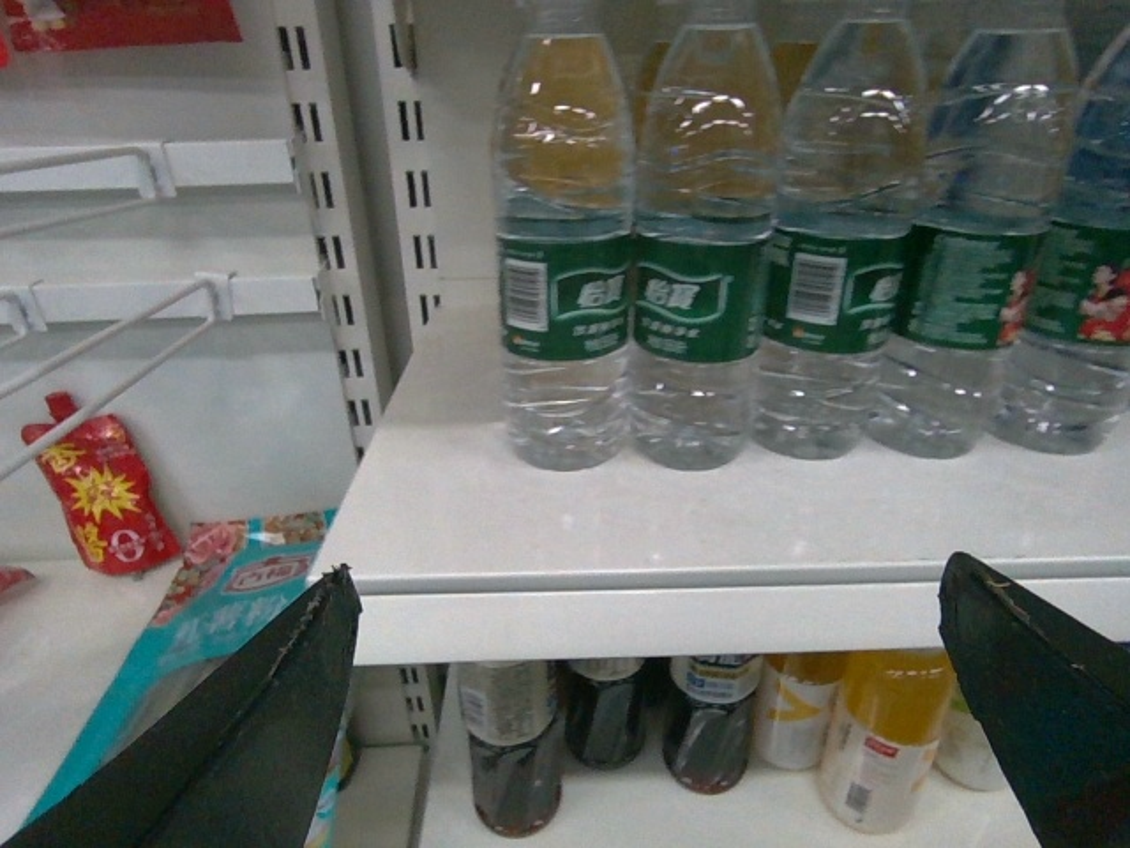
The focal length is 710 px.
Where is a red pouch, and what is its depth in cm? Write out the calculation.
Location: (96, 472)
Opposite edges: (65, 519), (148, 481)
Apparent size = √((148 - 65)² + (519 - 481)²) = 91 px
True size ≈ 8.6 cm
Depth = focal length × true size / apparent size = 710 × 8.6 / 91 = 67.1 cm
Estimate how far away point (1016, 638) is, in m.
0.085
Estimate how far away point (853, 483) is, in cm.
35.0
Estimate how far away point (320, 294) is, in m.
0.558
